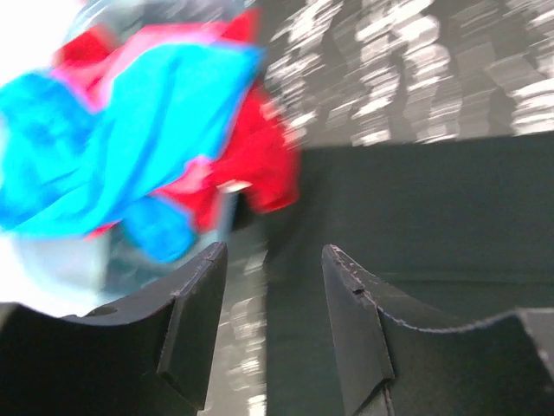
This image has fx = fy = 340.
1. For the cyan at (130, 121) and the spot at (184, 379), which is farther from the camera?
The cyan at (130, 121).
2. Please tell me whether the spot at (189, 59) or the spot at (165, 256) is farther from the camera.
The spot at (165, 256).
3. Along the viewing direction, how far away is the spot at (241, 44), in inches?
Roughly 12.7 in.
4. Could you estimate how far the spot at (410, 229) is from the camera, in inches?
Roughly 13.2 in.
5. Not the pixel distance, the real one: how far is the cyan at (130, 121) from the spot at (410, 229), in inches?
Roughly 12.1 in.
